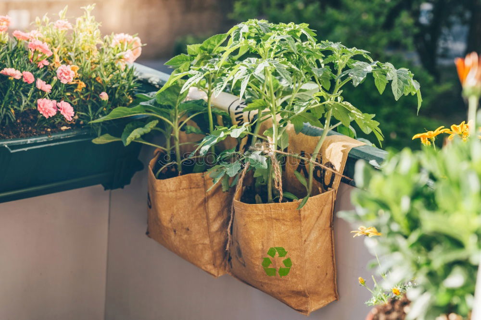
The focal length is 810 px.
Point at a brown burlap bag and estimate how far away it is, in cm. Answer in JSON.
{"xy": [292, 233], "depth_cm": 151.1}
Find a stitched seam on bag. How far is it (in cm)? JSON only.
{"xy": [332, 245], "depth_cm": 157.6}
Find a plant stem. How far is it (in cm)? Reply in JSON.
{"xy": [274, 136], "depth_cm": 153.2}
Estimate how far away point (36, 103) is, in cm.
171.8
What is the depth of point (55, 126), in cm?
173.8
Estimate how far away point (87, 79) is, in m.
1.779
